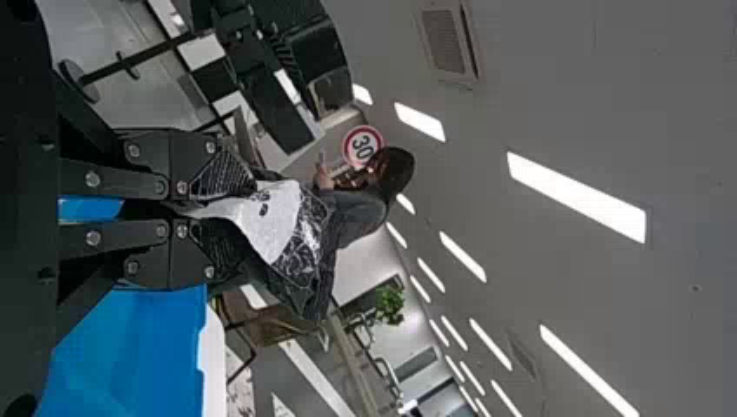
Does the duller grey ceiling located at (x=487, y=113) sit beyond the 2 m mark from the camera? True or false? True.
Let me check the distance from the spot at pixel (x=567, y=395) to the spot at pixel (x=435, y=372). Answer in a sentence. The real-world distance between the spot at pixel (x=567, y=395) and the spot at pixel (x=435, y=372) is approximately 3.78 m.
The spot at pixel (x=374, y=39) or the spot at pixel (x=675, y=225): which one is farther away from the camera? Answer in a sentence. From the camera's viewpoint, the farther of the spot at pixel (x=374, y=39) and the spot at pixel (x=675, y=225) is the spot at pixel (x=374, y=39).
Is the spot at pixel (x=717, y=357) less than 1 m away from where the picture was taken? True or false? False.
I'd like the distance from the camera to the spot at pixel (x=661, y=146). Answer in a sentence. Along the camera's viewing axis, the spot at pixel (x=661, y=146) is 2.00 m out.
depth check: the spot at pixel (x=524, y=209) vs the spot at pixel (x=435, y=372), which is farther
Answer in a sentence. Between the spot at pixel (x=524, y=209) and the spot at pixel (x=435, y=372), the object deeper in the scene is the spot at pixel (x=435, y=372).
Looking at this photo, what's the depth of the spot at pixel (x=567, y=395)? Answer in a sentence. From the look of it, the spot at pixel (x=567, y=395) is 4.32 m from the camera.
